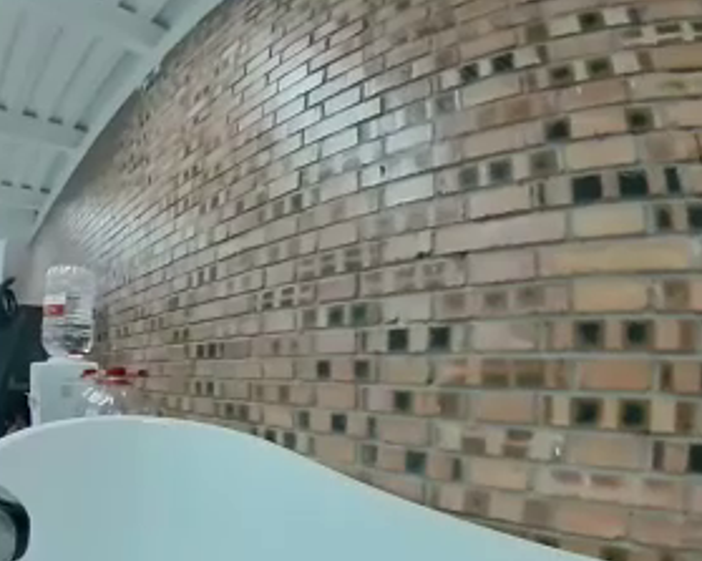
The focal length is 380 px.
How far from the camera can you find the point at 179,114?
1583 mm

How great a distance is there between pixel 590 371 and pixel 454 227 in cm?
34.4

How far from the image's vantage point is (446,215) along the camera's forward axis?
71.7 cm

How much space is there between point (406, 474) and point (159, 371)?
107.6cm

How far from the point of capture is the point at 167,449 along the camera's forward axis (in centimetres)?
80.2

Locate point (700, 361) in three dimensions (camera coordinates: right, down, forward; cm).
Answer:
(49.4, 7.9, 41.2)

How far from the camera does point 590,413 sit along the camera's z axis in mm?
488

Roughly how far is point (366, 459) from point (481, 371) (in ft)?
1.001

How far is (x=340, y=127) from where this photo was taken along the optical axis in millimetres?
937

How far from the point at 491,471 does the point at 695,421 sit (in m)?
0.331

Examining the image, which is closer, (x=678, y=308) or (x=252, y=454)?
(x=678, y=308)

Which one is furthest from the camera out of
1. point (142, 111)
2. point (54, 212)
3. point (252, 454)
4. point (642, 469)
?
point (54, 212)

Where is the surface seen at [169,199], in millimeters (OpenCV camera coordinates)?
(-705, -341, 1477)

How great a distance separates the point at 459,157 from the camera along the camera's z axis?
726mm

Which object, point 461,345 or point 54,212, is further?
point 54,212

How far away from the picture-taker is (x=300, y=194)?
0.979 metres

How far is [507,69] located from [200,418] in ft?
4.003

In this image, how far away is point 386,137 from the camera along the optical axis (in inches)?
33.22

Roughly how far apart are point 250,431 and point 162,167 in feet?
4.035

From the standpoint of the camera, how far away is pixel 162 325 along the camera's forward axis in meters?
1.362

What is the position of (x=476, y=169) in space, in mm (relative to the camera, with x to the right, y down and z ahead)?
(226, -210, 698)

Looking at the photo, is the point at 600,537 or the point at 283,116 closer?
the point at 600,537

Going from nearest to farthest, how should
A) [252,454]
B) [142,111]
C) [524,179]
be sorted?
[524,179] → [252,454] → [142,111]
